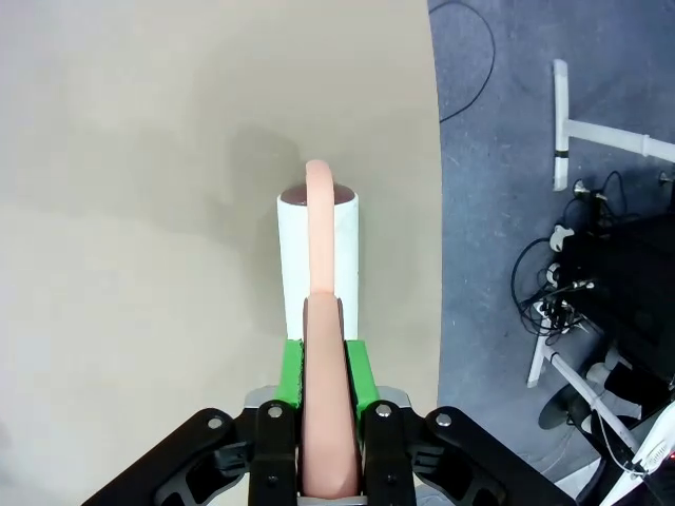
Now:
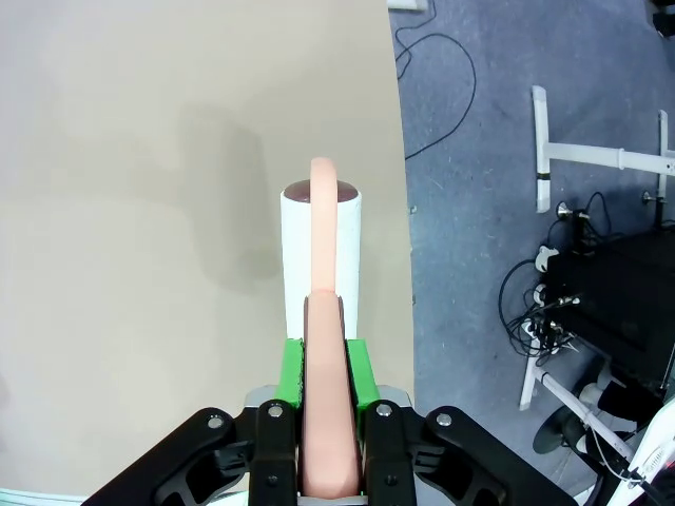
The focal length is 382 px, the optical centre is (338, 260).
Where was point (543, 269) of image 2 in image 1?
[558, 249]
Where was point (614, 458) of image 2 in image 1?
[619, 446]
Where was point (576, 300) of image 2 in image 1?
[590, 285]
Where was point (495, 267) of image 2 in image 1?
[509, 245]
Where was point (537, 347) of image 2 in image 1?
[548, 326]
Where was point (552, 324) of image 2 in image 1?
[563, 303]
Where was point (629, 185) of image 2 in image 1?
[646, 165]
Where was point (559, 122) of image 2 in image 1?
[579, 99]
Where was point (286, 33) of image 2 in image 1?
[295, 33]
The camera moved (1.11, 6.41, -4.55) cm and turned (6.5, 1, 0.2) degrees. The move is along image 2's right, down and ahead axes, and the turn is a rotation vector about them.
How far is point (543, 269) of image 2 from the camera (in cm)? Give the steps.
Match in image 1: (558, 249)
Lens distortion: too large to triangulate
Estimated depth: about 129.8 cm
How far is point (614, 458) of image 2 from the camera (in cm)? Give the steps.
Match in image 1: (619, 446)
Lens distortion: too large to triangulate
Estimated depth: about 97.8 cm
